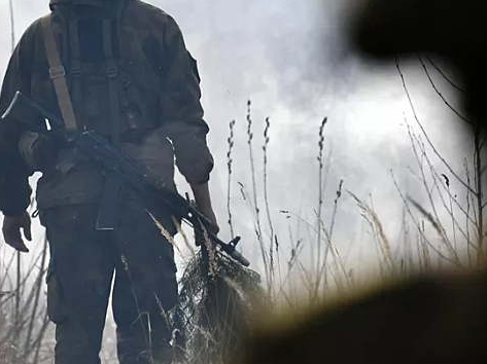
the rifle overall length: 0.9 metres
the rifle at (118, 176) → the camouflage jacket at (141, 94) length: 0.3 metres
